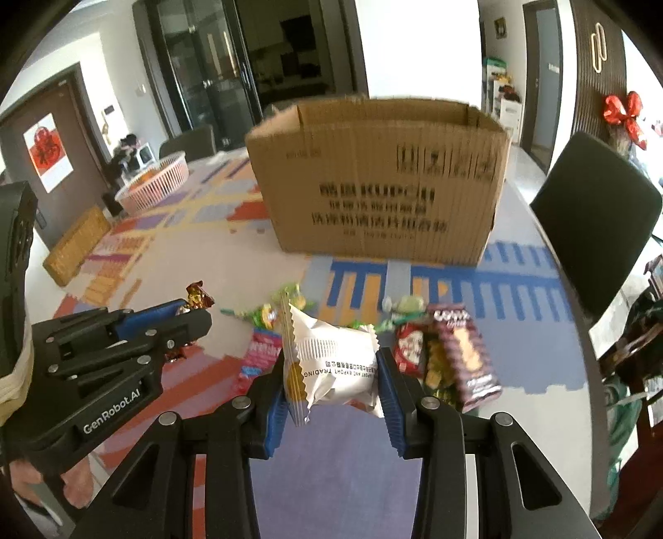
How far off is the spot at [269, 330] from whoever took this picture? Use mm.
231 mm
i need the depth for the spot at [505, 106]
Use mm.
2055 mm
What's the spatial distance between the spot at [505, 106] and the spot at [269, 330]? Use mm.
3651 mm
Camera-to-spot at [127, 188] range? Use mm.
577 mm
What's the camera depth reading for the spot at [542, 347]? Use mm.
178 mm
